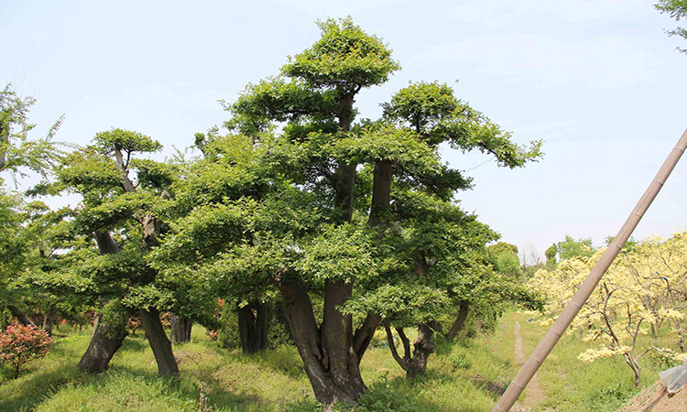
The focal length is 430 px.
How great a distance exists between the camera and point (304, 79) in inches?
423

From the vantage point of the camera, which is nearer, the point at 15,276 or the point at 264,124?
the point at 264,124

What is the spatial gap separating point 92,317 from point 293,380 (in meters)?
19.1

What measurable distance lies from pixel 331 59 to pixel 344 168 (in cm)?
276

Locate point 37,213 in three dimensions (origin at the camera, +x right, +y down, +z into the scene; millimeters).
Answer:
(-13220, 336, 18625)

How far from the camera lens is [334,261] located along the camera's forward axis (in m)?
8.84

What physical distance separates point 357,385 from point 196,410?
4438 millimetres

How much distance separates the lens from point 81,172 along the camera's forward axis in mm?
12719

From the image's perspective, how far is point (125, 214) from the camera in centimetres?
1284

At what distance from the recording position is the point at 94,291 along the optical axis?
40.6 feet

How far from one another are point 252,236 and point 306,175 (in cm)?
237

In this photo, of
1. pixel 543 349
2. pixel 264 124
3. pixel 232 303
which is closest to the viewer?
pixel 543 349

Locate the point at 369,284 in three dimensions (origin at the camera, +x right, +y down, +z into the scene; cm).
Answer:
(62, 186, 1023)

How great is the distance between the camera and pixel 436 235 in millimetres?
10453

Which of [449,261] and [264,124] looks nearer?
[449,261]

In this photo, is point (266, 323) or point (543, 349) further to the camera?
point (266, 323)

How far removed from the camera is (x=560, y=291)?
1736 cm

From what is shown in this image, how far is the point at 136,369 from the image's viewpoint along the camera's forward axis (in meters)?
15.2

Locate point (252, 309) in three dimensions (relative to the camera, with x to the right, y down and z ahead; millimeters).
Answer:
(-4437, 5062, 21016)

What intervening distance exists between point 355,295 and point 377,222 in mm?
1981

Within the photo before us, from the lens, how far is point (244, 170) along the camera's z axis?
34.8 ft

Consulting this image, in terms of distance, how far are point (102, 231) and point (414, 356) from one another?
11428mm

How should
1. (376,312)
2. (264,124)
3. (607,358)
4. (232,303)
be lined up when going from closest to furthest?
(376,312) < (264,124) < (607,358) < (232,303)
